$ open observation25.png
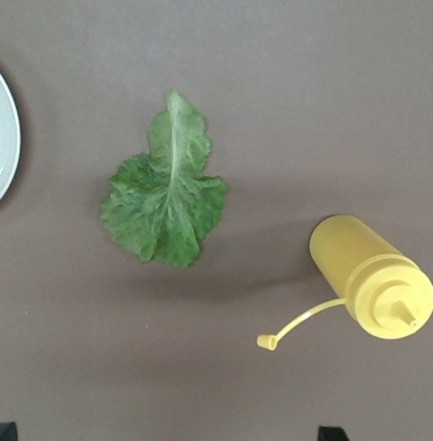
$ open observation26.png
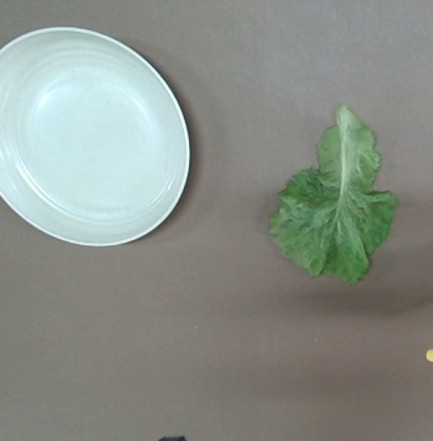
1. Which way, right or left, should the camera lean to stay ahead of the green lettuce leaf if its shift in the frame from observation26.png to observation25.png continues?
left
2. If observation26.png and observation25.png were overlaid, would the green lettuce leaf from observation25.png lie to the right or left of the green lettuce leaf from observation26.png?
left
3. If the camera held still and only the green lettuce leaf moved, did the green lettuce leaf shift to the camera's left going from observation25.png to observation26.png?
no
